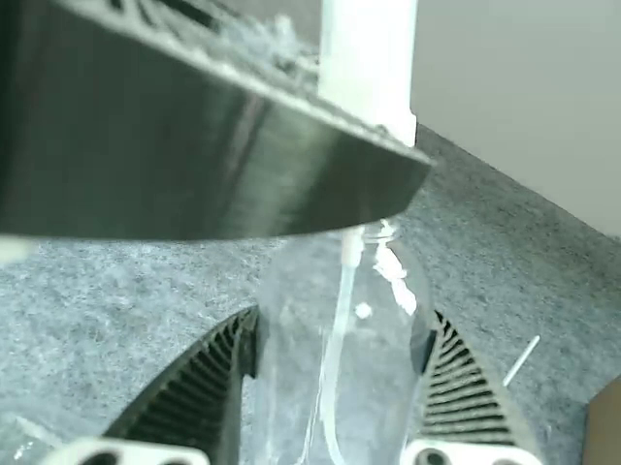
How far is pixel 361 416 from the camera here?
11.1cm

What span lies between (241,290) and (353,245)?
0.502 feet

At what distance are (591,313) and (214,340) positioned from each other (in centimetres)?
30.4

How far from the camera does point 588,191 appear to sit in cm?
40.1

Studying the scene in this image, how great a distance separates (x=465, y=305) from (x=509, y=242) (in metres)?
0.097

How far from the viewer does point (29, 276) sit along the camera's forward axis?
0.704ft

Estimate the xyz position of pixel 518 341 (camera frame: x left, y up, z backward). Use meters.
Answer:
(-0.123, -0.068, -0.275)

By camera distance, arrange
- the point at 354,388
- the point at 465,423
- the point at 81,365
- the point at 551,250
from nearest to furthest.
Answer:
the point at 465,423 → the point at 354,388 → the point at 81,365 → the point at 551,250

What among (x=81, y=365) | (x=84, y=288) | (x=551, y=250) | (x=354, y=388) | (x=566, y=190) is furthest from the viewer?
(x=566, y=190)

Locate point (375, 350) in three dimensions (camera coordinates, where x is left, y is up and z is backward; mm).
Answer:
(-13, -28, -104)

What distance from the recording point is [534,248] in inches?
14.01

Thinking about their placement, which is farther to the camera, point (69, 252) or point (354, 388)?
point (69, 252)

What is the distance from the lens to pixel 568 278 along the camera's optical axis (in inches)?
13.33

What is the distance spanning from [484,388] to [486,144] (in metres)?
0.394

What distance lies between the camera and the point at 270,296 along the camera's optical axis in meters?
0.113

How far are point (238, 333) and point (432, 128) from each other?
40.7 centimetres

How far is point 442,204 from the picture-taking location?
0.366 metres

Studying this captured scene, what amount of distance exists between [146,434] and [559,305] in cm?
30.7

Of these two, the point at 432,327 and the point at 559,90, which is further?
the point at 559,90

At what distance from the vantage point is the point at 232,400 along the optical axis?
0.096 meters

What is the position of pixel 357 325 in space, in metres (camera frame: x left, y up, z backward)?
(-0.008, -0.022, -0.102)

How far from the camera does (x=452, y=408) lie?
8.9 centimetres

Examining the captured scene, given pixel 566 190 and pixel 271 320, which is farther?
pixel 566 190
